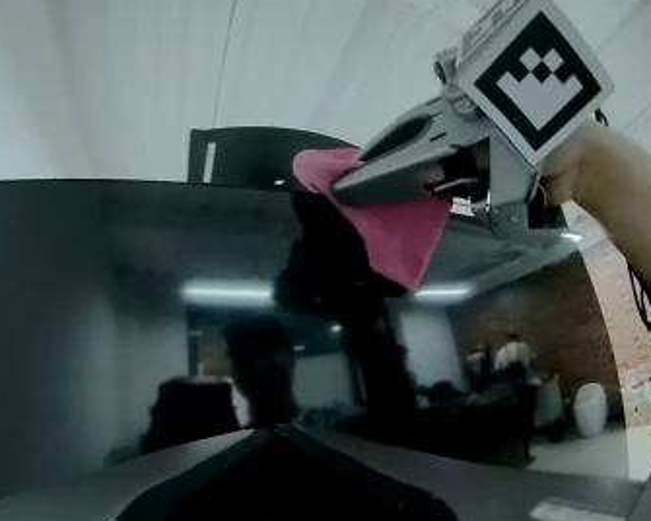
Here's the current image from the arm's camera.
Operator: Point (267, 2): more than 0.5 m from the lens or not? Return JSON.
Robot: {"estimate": true}
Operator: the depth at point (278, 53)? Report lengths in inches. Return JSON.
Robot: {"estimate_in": 47.6}
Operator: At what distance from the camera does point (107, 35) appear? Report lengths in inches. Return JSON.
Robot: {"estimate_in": 34.1}
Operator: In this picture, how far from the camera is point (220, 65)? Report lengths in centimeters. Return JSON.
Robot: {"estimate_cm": 117.9}
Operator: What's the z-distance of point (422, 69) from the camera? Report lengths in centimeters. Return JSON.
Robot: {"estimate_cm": 143.7}
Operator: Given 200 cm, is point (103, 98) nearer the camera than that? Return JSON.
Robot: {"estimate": true}
